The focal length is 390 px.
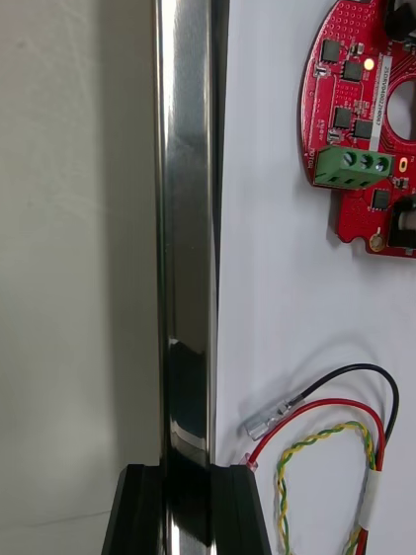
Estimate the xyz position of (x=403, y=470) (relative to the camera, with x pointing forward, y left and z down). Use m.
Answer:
(0.171, -0.085, 0.084)

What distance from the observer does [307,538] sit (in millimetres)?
157

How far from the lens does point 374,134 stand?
0.450 feet

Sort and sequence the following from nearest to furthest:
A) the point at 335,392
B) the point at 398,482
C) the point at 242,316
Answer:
the point at 242,316, the point at 335,392, the point at 398,482

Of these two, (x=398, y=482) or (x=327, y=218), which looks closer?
(x=327, y=218)

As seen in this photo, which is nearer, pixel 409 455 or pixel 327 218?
pixel 327 218

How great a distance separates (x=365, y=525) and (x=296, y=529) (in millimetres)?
36

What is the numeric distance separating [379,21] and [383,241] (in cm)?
7.3

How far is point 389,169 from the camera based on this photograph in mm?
133

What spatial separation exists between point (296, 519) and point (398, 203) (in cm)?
12.8

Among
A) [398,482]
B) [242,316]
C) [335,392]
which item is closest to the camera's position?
[242,316]

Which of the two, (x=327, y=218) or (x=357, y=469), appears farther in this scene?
(x=357, y=469)

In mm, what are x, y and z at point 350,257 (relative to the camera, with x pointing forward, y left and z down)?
(144, -52, -7)

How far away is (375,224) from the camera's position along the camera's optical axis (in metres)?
0.143

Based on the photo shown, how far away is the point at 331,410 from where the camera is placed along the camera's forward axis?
150 millimetres

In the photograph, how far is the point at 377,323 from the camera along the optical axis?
0.504 ft

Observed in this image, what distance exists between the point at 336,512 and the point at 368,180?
0.134 m

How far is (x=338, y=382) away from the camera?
0.151m

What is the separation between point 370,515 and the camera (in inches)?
6.63

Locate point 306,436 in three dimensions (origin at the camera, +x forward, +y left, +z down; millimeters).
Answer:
(149, -38, 61)

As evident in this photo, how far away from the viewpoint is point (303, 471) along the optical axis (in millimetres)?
152

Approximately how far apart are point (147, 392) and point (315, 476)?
0.080 m
